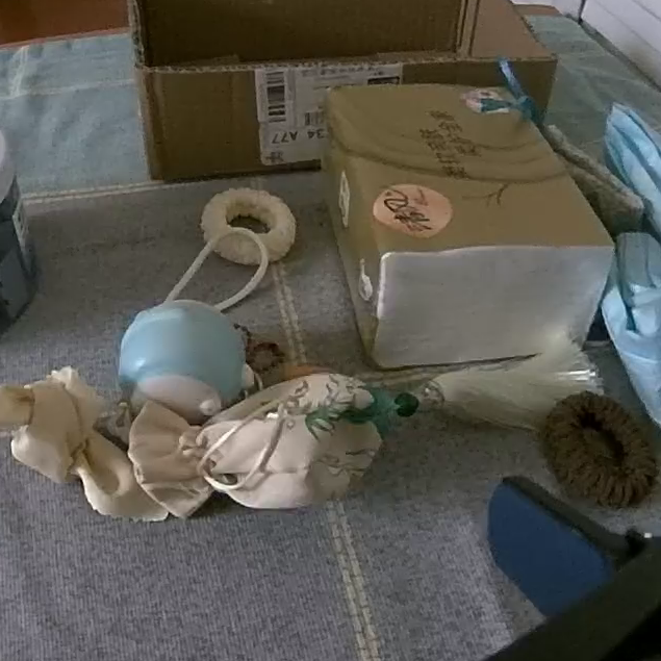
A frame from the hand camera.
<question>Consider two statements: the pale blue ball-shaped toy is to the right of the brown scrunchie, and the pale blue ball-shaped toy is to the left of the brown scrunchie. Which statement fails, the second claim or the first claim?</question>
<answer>the first claim</answer>
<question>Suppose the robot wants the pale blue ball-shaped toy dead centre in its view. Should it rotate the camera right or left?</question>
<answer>left</answer>
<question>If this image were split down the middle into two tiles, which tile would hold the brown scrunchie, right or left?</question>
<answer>right</answer>
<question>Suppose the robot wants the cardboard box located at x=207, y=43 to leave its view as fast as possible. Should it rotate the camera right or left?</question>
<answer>right</answer>
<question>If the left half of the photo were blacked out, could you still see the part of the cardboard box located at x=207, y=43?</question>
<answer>no</answer>
